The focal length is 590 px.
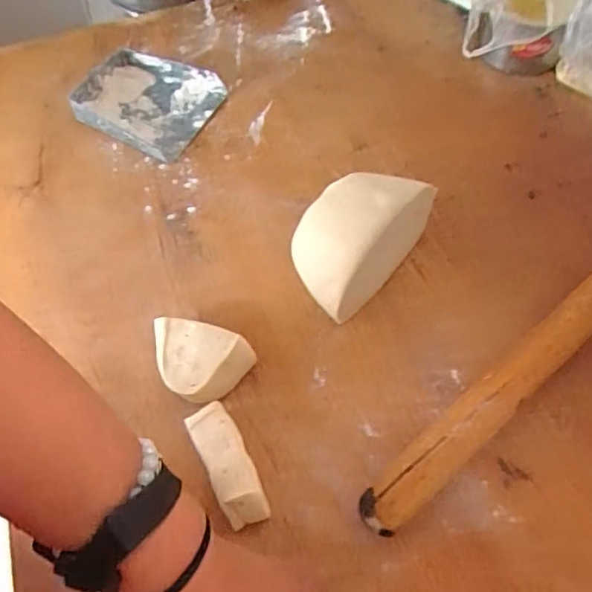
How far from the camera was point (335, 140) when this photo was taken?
67.8 cm

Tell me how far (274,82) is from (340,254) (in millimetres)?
349

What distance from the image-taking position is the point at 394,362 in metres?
0.541

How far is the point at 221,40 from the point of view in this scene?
81.3cm

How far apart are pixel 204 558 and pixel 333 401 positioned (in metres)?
0.219

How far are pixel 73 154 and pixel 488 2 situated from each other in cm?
53.1

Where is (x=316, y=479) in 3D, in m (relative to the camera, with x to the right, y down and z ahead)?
(0.017, 0.150, 0.482)

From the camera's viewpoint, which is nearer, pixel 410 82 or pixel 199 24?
pixel 410 82

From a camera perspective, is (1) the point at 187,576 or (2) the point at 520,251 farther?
(2) the point at 520,251

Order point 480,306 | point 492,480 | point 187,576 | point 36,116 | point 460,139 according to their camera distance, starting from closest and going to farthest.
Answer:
1. point 187,576
2. point 492,480
3. point 480,306
4. point 460,139
5. point 36,116

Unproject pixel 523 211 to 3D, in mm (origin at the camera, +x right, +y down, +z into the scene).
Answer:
(245, -91, 631)

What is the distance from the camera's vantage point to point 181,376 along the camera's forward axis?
517mm

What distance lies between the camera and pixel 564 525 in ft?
1.522

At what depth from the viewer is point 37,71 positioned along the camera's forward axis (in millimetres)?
782

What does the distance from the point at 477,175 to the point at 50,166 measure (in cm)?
51.0

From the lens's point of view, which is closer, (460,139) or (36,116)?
(460,139)

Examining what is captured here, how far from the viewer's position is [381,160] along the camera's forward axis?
0.678 metres

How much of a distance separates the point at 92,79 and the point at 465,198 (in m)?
0.475

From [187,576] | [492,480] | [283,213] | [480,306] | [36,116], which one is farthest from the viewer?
[36,116]

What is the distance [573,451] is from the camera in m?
0.489

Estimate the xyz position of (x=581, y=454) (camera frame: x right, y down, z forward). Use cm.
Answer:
(23.7, 13.2, 48.8)

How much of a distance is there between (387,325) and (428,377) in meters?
0.064

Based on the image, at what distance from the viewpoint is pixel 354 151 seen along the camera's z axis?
676mm
